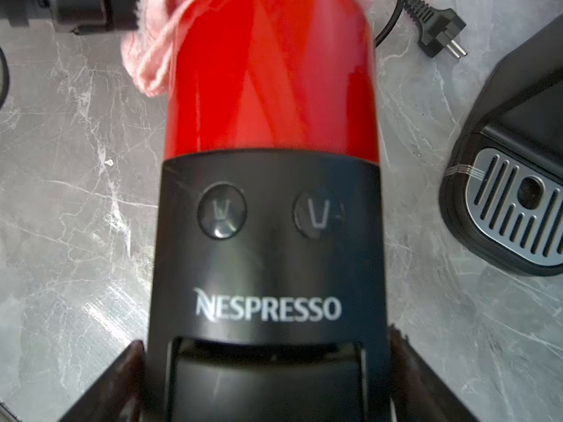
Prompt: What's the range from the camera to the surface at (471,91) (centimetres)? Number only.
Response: 29.9

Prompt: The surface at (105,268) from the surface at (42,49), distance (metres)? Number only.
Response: 0.225

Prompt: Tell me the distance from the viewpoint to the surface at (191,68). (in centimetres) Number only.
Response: 8.9

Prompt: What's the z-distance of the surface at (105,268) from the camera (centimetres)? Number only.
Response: 26.3

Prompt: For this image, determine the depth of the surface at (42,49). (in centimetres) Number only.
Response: 28.5

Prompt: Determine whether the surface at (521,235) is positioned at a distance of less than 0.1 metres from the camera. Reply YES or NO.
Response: NO

